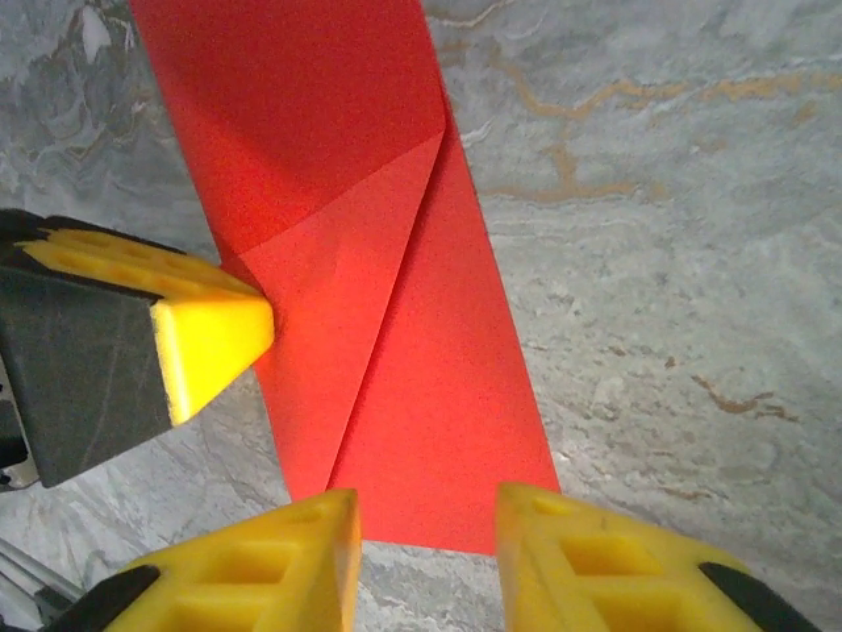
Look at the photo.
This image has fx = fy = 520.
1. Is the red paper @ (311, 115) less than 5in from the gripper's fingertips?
Yes
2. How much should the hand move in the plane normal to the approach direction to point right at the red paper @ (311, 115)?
1.2in to the left, then 2.5in up
